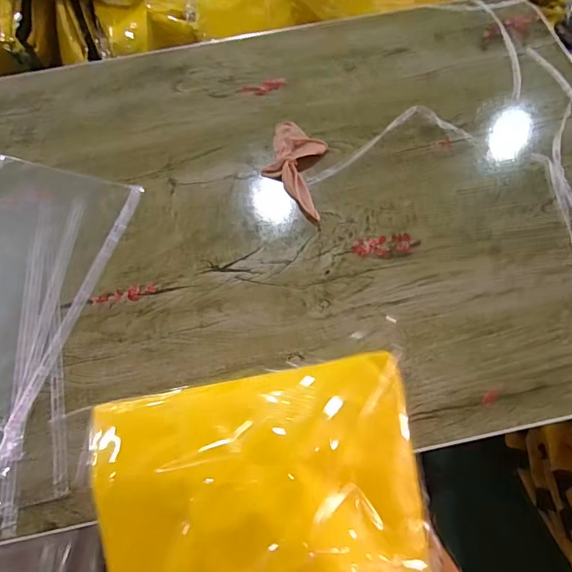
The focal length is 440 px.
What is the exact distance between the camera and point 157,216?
0.520 m

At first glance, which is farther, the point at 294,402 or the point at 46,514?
the point at 46,514

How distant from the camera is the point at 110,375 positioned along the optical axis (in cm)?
44.5

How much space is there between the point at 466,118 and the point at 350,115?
0.150m

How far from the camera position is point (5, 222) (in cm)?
52.2

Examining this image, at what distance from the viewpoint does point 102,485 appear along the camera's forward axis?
30.6 centimetres

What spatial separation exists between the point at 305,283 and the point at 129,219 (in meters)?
0.227

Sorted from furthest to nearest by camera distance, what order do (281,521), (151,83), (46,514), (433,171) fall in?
(151,83)
(433,171)
(46,514)
(281,521)

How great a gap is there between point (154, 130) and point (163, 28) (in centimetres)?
36.0

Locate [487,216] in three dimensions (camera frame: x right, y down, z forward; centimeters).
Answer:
(23.4, -8.0, 50.6)

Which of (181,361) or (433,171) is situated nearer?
(181,361)

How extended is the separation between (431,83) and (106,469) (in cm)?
59.3

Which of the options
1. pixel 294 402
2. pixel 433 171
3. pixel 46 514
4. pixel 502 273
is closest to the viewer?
pixel 294 402

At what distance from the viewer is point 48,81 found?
0.617 metres

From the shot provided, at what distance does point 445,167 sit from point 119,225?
0.403 metres

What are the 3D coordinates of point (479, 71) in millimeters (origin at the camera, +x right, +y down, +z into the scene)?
(265, -294, 597)

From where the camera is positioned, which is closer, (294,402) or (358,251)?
(294,402)

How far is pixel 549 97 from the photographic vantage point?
22.69 inches

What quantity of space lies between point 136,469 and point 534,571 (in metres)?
0.709

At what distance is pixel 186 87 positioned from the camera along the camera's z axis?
1.997 ft

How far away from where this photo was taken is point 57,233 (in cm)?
51.3

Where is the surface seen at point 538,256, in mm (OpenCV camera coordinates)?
(280, -32, 483)

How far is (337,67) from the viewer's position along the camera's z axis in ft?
2.015
